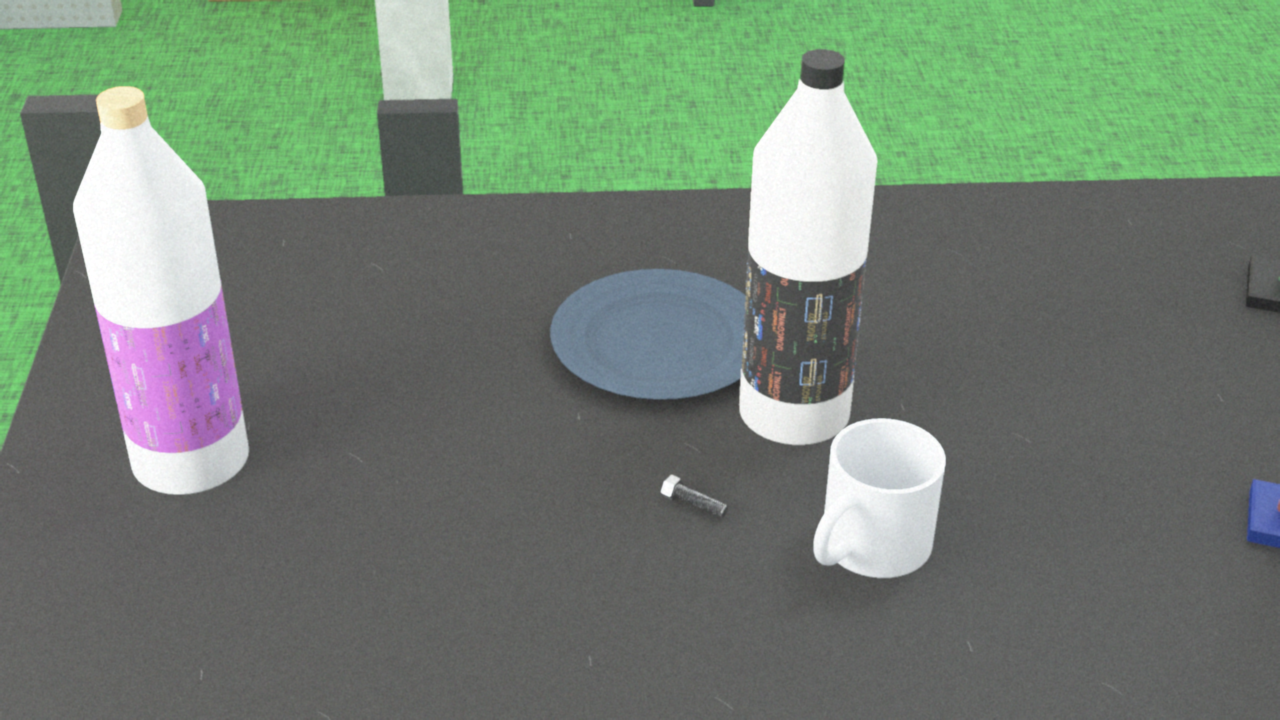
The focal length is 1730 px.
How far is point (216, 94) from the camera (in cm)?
342.4
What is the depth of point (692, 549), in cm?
125.4
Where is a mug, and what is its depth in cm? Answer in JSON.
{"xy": [875, 515], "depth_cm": 119.8}
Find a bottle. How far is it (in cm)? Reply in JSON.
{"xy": [806, 260], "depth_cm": 124.3}
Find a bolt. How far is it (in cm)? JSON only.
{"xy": [691, 496], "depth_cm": 128.3}
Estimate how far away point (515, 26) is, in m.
3.669
